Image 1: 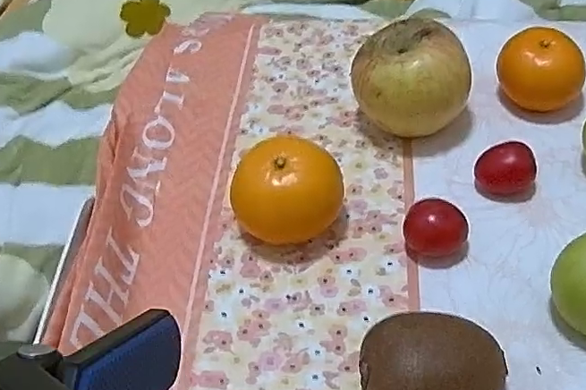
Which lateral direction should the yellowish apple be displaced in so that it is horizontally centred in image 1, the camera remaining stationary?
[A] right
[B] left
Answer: [B]
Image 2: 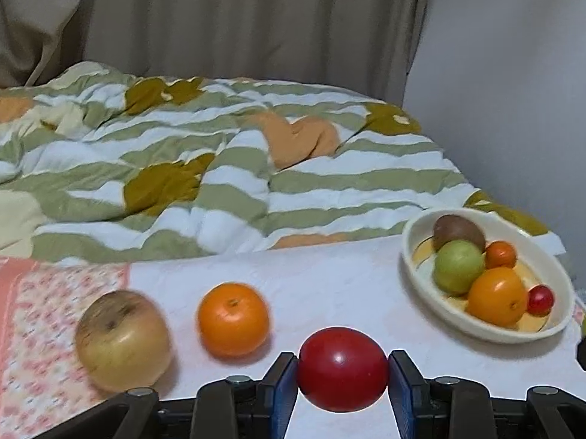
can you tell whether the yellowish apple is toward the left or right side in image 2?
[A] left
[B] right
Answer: [A]
